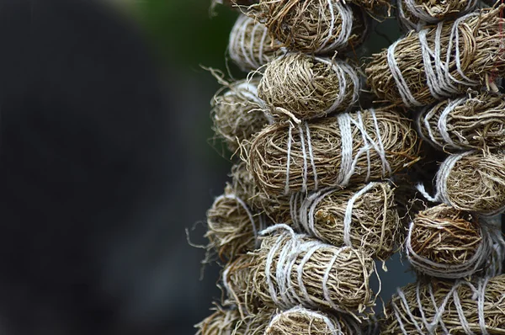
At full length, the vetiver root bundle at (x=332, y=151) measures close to 8.8 cm.
